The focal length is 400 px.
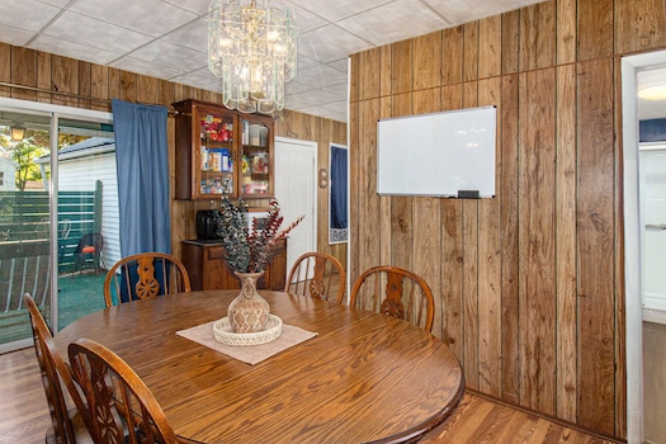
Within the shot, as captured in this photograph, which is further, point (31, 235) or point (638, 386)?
point (31, 235)

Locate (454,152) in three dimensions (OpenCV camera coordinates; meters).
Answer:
(0.86, -0.49, 2.81)

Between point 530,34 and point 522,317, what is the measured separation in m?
1.77

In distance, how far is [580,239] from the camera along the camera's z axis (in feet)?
7.69

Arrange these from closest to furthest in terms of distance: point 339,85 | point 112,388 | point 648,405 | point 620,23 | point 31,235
point 112,388
point 620,23
point 648,405
point 31,235
point 339,85

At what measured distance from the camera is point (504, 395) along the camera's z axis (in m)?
2.63

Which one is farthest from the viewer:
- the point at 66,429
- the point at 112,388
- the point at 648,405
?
the point at 648,405

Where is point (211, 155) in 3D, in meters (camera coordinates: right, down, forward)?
(-1.28, -0.70, 4.14)

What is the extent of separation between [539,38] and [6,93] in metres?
3.93

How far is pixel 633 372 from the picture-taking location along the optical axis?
223 centimetres

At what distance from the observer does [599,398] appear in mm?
2302

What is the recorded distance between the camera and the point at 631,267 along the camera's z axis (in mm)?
2213

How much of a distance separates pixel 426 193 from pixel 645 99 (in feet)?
8.23

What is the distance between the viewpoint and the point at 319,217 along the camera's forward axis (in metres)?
6.03

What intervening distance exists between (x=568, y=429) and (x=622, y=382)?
1.34 feet

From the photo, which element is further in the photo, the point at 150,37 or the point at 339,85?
the point at 339,85

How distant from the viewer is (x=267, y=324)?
1.66 m

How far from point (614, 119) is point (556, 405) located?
169 cm

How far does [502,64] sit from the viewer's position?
8.45 feet

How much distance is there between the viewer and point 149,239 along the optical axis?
151 inches

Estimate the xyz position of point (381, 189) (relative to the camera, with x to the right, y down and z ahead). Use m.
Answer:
(0.39, -0.26, 3.20)

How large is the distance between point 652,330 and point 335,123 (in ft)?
15.3

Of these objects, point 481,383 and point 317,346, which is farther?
point 481,383
